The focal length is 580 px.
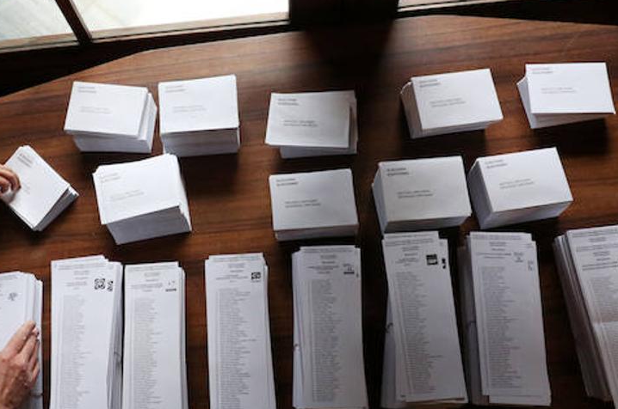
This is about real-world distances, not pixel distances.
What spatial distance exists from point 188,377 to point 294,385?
23 cm

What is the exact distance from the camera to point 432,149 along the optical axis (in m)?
1.45

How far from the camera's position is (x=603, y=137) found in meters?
1.49

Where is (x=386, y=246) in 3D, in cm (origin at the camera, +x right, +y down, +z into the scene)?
(16, 9, 129)

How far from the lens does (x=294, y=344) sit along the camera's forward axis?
1217 millimetres

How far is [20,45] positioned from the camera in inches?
72.8

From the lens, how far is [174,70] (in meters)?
1.50

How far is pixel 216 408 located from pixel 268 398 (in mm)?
109

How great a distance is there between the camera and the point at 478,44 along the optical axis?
157cm

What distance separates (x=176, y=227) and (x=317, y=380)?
0.47 metres

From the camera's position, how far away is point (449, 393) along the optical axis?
3.84 ft

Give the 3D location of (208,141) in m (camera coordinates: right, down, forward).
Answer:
(-0.24, -0.15, 1.38)

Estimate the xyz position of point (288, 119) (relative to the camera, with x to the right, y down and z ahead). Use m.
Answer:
(-0.05, -0.20, 1.40)

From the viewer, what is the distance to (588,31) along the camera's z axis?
160 centimetres

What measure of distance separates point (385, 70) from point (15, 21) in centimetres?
147

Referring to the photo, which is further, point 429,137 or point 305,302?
point 429,137

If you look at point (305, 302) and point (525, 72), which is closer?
point (305, 302)

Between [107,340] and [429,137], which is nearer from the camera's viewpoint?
[107,340]

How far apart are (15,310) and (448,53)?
121cm

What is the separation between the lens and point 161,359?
3.82 ft

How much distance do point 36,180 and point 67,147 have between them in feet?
0.41
